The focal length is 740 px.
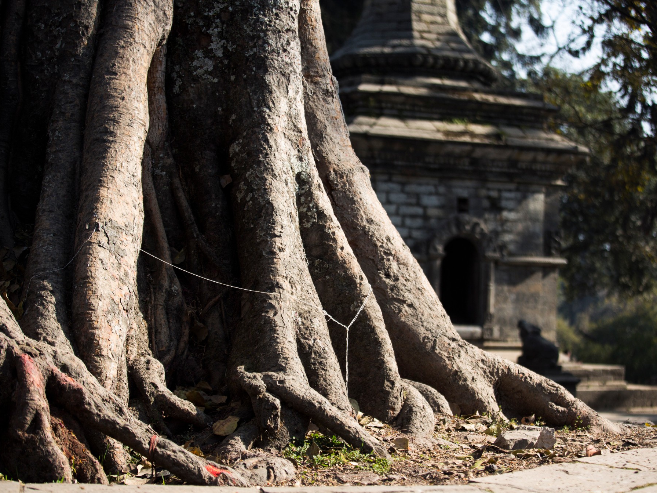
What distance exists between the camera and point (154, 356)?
13.7 ft

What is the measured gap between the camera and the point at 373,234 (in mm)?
5493

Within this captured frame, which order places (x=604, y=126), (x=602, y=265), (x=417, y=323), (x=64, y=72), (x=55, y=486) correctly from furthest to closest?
1. (x=602, y=265)
2. (x=604, y=126)
3. (x=417, y=323)
4. (x=64, y=72)
5. (x=55, y=486)

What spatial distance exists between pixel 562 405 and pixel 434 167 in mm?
7238

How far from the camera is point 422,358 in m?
5.19

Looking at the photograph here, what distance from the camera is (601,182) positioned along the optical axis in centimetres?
1918

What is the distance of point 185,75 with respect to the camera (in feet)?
16.4

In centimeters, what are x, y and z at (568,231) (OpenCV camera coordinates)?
(655, -42, 2034)

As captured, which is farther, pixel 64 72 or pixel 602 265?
pixel 602 265

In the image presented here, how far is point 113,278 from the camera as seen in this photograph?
3647 millimetres

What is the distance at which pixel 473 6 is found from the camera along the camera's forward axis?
23.0m

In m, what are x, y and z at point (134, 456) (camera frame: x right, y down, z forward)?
(-0.88, 0.95, 3.35)

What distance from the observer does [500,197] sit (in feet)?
41.8

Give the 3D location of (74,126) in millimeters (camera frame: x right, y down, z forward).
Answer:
(-1459, -692, 4271)

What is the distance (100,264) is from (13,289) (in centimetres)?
59

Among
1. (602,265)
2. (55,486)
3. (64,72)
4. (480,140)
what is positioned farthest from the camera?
(602,265)

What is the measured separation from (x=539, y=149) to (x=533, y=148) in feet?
0.36

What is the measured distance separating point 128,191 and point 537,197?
398 inches

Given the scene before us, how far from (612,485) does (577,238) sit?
17.8 metres

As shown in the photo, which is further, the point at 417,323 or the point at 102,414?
the point at 417,323

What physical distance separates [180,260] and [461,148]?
837 cm

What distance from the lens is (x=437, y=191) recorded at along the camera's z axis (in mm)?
12511
